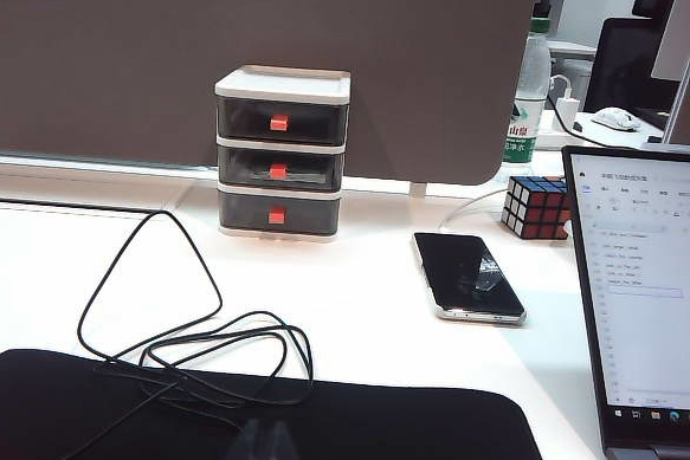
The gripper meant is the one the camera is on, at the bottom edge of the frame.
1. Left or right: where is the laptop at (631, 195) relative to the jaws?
Right.
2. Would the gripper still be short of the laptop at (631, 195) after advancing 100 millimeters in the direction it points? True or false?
True.
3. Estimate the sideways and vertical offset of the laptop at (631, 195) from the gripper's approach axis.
Right: 222 millimeters; down: 92 millimeters.
